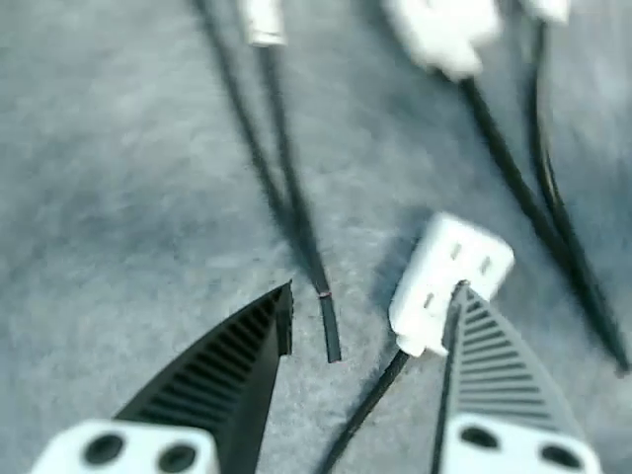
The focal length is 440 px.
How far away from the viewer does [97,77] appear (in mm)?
225

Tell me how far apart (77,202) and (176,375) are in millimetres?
178

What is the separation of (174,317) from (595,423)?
196mm

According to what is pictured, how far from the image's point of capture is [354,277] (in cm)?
20.2

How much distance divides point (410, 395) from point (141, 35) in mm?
211

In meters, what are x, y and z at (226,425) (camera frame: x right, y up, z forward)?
(-0.017, -0.035, 0.085)

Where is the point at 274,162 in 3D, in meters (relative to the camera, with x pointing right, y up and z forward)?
(-0.020, 0.036, 0.206)

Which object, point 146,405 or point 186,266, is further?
point 186,266

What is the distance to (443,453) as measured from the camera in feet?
0.23

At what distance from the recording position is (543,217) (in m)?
0.18

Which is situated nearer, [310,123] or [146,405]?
[146,405]

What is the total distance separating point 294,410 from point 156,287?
94mm

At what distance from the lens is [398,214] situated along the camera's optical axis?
0.19m

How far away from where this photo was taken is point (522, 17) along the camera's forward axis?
0.560 feet

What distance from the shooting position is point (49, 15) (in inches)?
8.99

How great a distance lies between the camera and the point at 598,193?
17.1cm

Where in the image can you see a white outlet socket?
(449,281)
